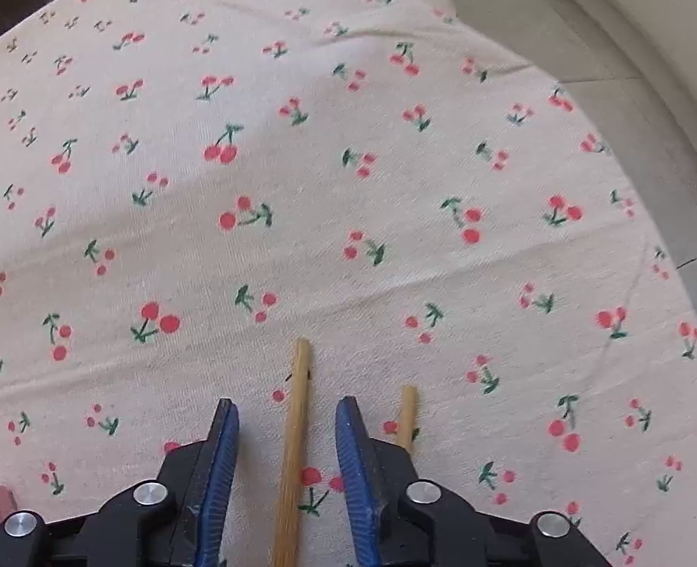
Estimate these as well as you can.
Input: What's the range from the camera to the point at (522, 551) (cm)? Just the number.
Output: 6.7
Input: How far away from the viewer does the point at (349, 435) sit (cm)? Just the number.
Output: 10.3
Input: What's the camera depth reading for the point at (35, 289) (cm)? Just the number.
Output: 13.3
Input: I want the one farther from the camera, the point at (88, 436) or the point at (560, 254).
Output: point at (560, 254)
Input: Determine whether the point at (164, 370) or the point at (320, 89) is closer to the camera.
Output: point at (164, 370)
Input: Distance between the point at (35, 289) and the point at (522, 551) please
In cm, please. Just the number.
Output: 17.4
